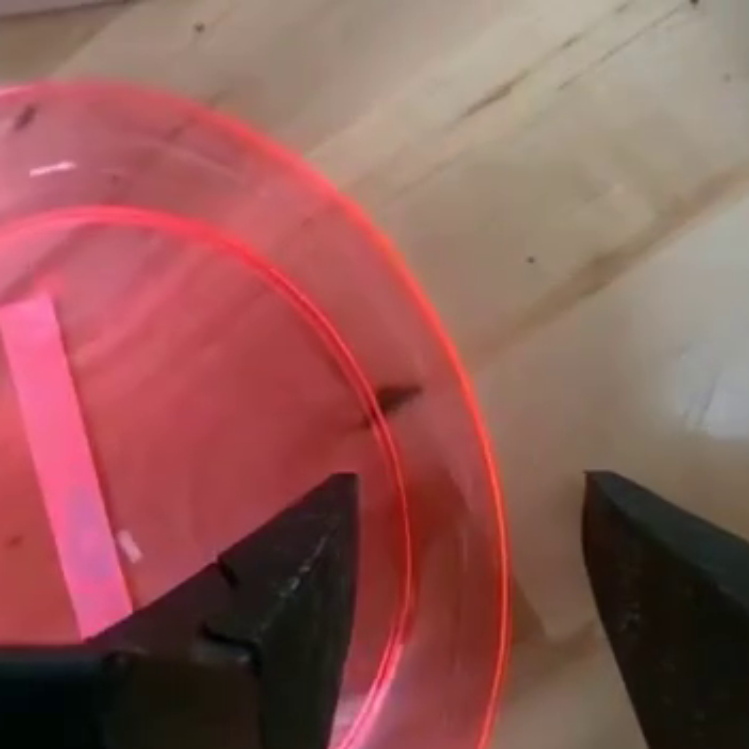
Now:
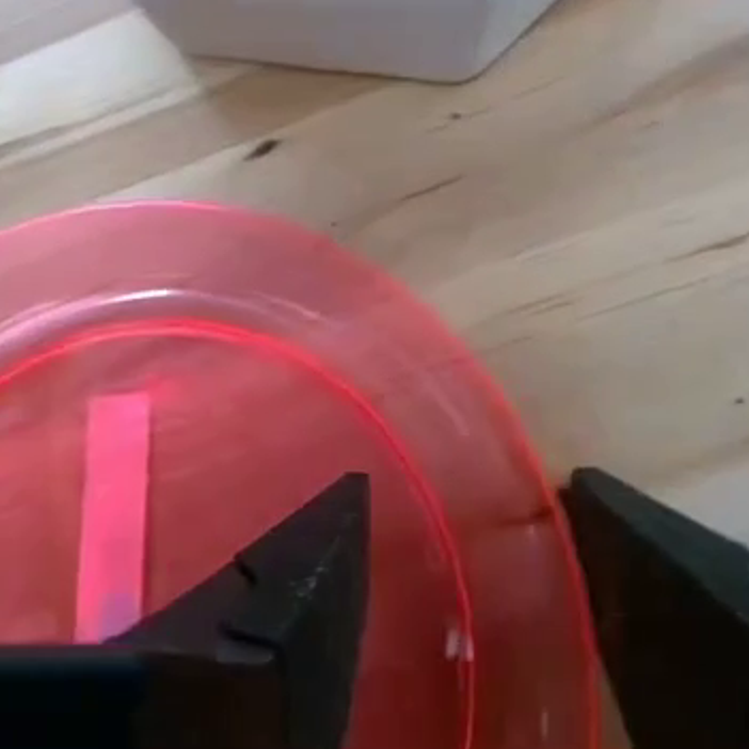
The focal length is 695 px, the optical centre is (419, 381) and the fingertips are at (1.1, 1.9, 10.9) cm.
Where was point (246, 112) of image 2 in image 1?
[8, 69]
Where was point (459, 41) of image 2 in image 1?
out of view
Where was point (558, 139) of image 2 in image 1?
[307, 24]
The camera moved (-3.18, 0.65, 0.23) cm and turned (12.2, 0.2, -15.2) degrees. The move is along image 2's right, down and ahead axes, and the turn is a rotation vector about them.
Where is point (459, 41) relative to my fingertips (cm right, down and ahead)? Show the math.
Match in image 1: out of view, so can't triangulate
Depth: about 12.3 cm
Right of the camera = (x - centre x) * depth / focal length = (459 - 419) * 12.3 / 695 = 0.7 cm
Down from the camera = (y - centre y) * depth / focal length = (41 - 381) * 12.3 / 695 = -6.0 cm
Offset = (right, down, depth) - fingertips = (0.7, -6.0, 12.3) - (1.1, 1.9, 10.9) = (-0.4, -7.9, 1.4) cm
Between the fingers? no
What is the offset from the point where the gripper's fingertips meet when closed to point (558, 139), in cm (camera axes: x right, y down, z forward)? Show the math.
Match in image 1: (307, 24)
Lens distortion: small
With the camera's turn undone = (307, 24) rotated by (-12.2, -0.2, 15.2) degrees = (385, 178)
Disparity in x = 385 - 558 = -173 px
Pixels from centre = 385 - 419 = -34 px
Depth = (focal length * move right - pixels from centre * move ahead) / disparity = (695 * (-3.18) - (-34) * 0.23) / (-173) = (-2210.1 - (-7.82)) / (-173) = -2202.28 / (-173) = 12.7 cm
Right of the camera = (x - centre x) * depth / focal length = (558 - 419) * 12.7 / 695 = 2.5 cm
Down from the camera = (y - centre y) * depth / focal length = (139 - 381) * 12.7 / 695 = -4.4 cm
Offset = (right, down, depth) - fingertips = (2.5, -4.4, 12.7) - (1.1, 1.9, 10.9) = (1.4, -6.3, 1.8) cm
Between the fingers? no
